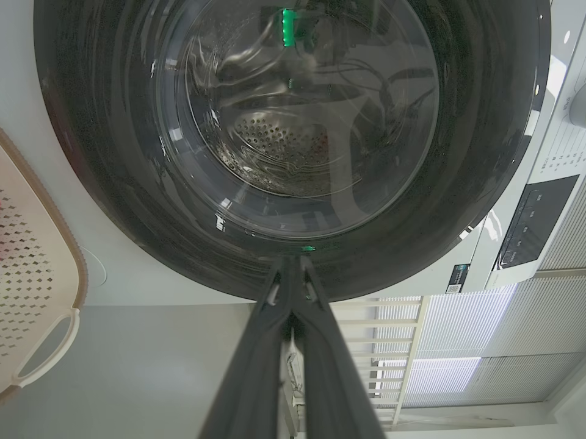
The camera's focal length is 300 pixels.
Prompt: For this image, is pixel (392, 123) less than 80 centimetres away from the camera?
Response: yes

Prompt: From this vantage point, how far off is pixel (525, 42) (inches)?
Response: 10.2

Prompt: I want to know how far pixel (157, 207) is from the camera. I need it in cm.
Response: 39.6

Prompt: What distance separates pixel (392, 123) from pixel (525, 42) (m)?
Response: 0.147

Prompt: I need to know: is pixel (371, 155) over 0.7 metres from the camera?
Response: no

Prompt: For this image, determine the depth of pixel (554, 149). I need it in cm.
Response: 35.8

